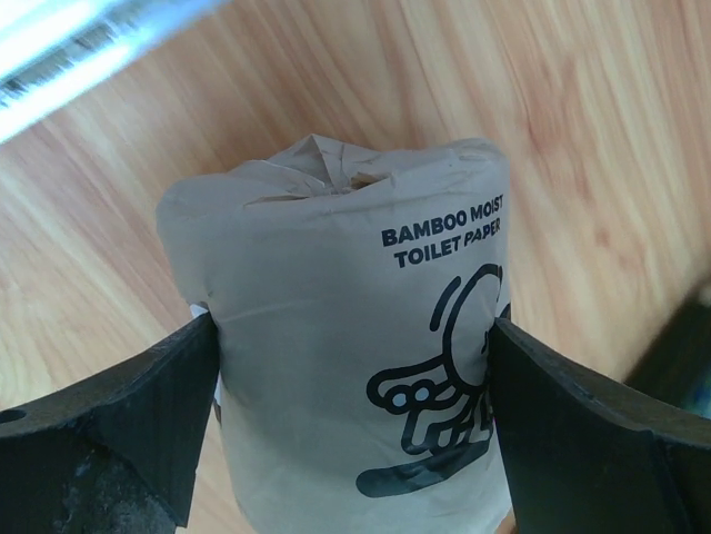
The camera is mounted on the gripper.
Question: Depth reading at the spot at pixel column 91, row 328?
Answer: 18.6 cm.

Question: Can you tell how far the spot at pixel column 477, row 210 is from the camera?
Answer: 11.9 cm.

Question: Which lies at a shorter distance from the camera: the spot at pixel column 209, row 477 or the spot at pixel column 8, row 184?
Answer: The spot at pixel column 8, row 184.

Question: Give me the range from the camera to the spot at pixel column 93, row 490.
Answer: 7.2 cm.

Question: Tell me how far into the scene the spot at pixel column 471, row 316 sits, measured from the camera.
Answer: 12.5 cm.

